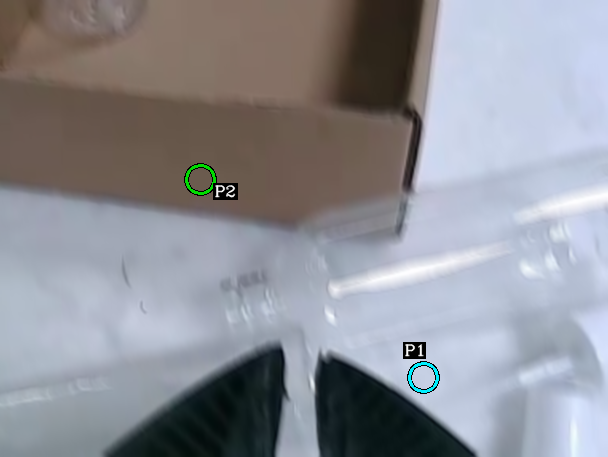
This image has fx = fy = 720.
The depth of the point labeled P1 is nineteen centimetres.
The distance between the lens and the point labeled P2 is twenty-one centimetres.
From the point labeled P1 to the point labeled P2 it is eight centimetres.
